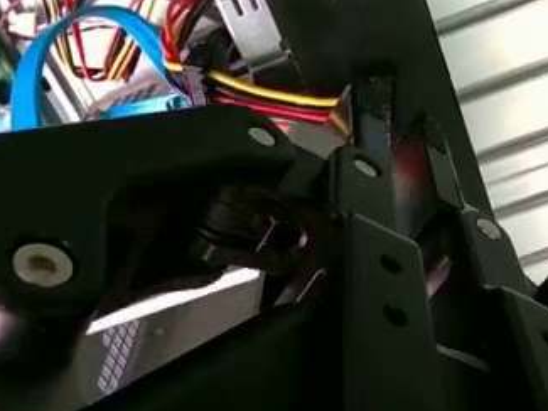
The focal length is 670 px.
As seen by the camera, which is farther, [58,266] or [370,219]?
[370,219]

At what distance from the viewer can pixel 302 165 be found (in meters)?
0.12

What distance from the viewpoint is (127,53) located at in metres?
0.27

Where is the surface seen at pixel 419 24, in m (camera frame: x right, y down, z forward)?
(0.035, -0.044, 0.158)

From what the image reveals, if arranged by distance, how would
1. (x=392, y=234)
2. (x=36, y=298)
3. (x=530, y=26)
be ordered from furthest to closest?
(x=530, y=26) > (x=392, y=234) > (x=36, y=298)

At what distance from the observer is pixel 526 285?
11.4 cm

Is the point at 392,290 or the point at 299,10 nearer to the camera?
the point at 392,290

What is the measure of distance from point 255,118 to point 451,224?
0.141 feet

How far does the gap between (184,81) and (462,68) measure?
0.21 metres

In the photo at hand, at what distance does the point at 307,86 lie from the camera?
0.555 ft

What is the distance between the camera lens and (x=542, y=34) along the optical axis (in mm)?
330

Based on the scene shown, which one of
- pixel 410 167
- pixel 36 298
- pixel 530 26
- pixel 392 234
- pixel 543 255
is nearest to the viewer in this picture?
pixel 36 298

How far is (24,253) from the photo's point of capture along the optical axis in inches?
2.90

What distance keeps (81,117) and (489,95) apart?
0.22 m

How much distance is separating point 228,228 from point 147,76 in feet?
0.76

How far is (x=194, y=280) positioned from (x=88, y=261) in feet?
0.12

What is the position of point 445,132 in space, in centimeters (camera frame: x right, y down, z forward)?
(4.5, -1.9, 17.1)

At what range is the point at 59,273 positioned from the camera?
0.07 meters

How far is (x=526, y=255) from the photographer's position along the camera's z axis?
39.8cm

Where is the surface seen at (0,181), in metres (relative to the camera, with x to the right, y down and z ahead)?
(-0.032, -0.003, 0.081)

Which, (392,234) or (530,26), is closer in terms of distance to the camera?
(392,234)

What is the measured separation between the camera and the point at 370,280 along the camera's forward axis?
0.09m
